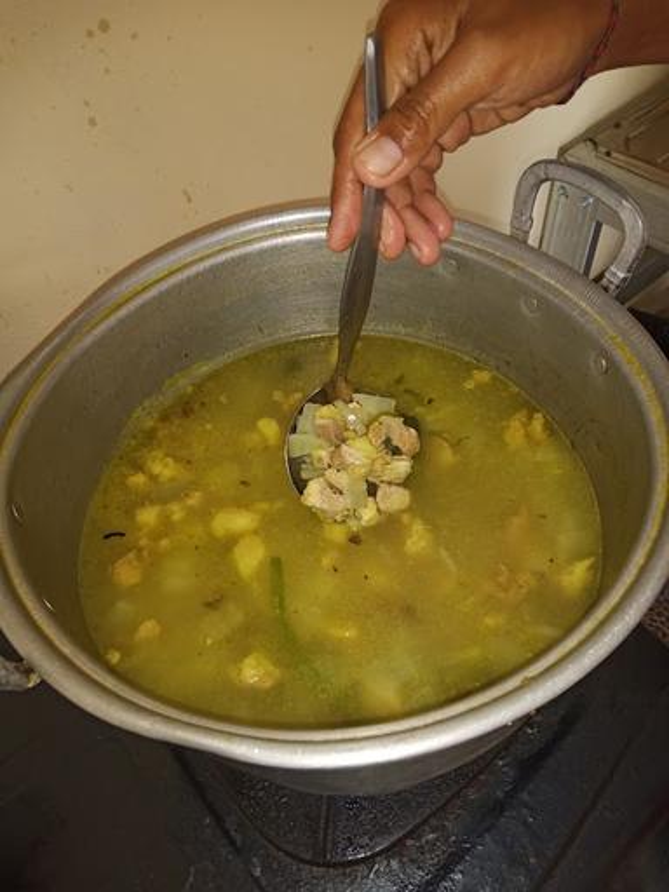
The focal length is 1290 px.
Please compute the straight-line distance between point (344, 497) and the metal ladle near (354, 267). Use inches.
Approx. 3.7 inches

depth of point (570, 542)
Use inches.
Approx. 20.3 inches

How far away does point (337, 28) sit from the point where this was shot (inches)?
Approx. 21.5 inches

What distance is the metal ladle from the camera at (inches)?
Approx. 20.6 inches

